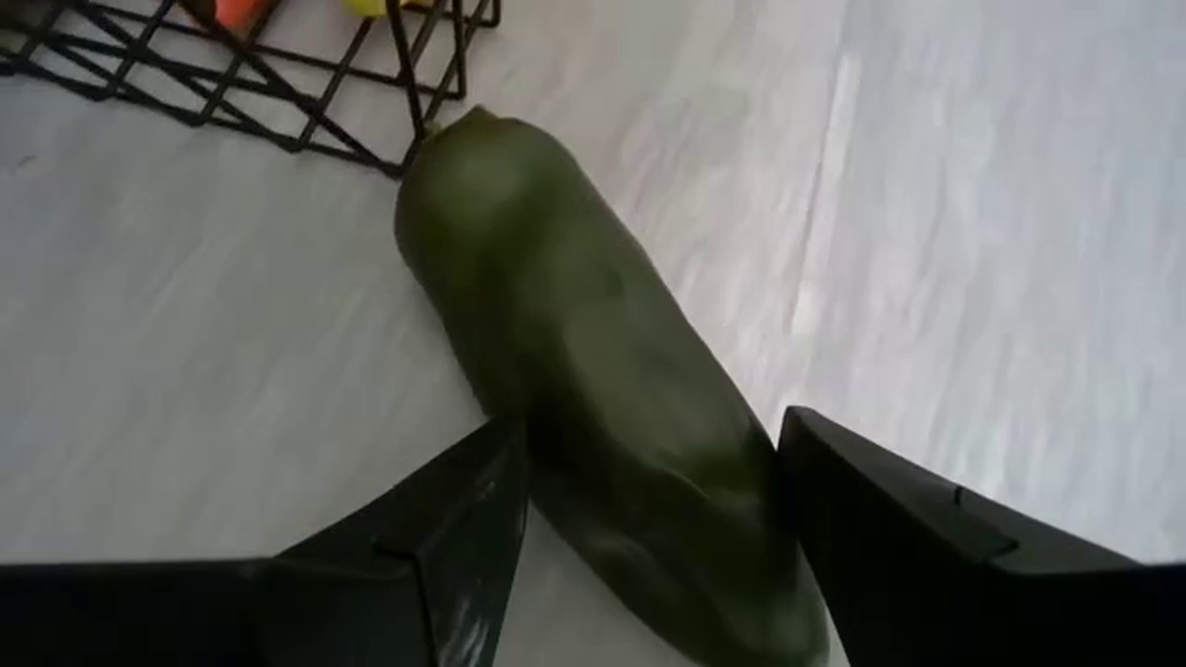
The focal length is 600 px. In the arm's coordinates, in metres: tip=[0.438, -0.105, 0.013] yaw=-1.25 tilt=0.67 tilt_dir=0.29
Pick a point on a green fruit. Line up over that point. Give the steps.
Green fruit: at (582, 352)
Going straight down, the gripper lands at: (647, 438)
Gap right in the image ~ -0.012 m
Gap up in the image ~ 0.015 m
Image right, in the arm's axes = (cos(yaw), sin(yaw)) = (cos(-1.25), sin(-1.25)) = (0.315, -0.949)
Image up, in the arm's axes = (-sin(yaw), cos(yaw)) = (0.949, 0.315)
Move = gap right * image right + gap up * image up = -0.012 * (0.315, -0.949) + 0.015 * (0.949, 0.315) = (0.010, 0.016) m
Target = tip + move = (0.438, -0.105) + (0.010, 0.016) = (0.448, -0.089) m
Distance to move = sqrt(0.010**2 + 0.016**2) = 0.019 m
Lined up before the move (within 0.02 m)? 0.019 < 0.02, so yes
